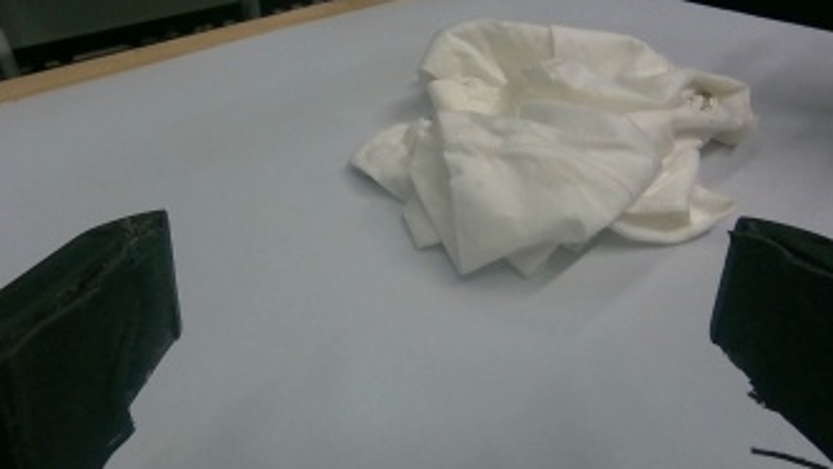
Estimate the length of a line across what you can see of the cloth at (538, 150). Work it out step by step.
Physical span ≈ 17.1 cm
Endpoints: (374, 137), (699, 164)
Apparent span = √((699 − 374)² + (164 − 137)²) = 326 px
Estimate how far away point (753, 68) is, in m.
0.430
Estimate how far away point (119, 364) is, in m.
0.072
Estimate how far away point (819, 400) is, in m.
0.072
